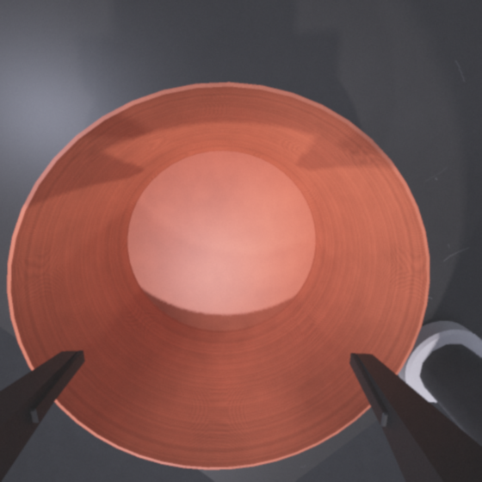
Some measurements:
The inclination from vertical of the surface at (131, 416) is 11°.
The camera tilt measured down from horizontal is 74°.
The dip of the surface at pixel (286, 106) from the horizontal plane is 82°.
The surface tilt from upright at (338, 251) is 15°.
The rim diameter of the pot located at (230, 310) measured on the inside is 225 mm.
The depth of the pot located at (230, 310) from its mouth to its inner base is 117 mm.
